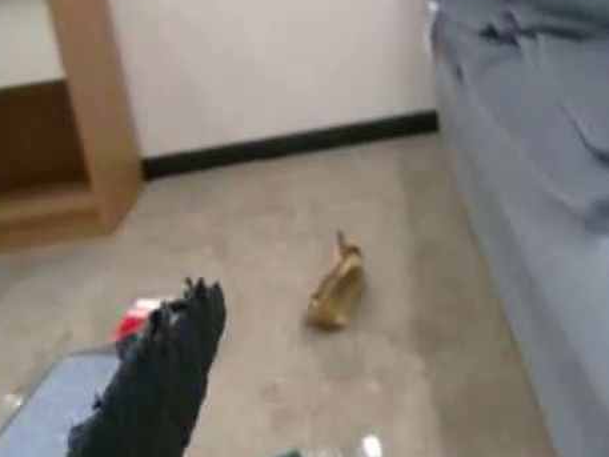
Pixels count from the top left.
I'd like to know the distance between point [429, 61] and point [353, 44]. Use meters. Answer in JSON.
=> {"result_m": 0.213}
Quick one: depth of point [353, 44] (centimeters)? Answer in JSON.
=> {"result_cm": 183.0}
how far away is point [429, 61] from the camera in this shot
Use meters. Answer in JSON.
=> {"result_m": 1.824}
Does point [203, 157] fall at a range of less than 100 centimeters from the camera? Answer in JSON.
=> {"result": false}
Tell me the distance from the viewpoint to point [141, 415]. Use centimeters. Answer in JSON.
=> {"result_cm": 9.4}
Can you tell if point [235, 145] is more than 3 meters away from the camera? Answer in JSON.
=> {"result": false}
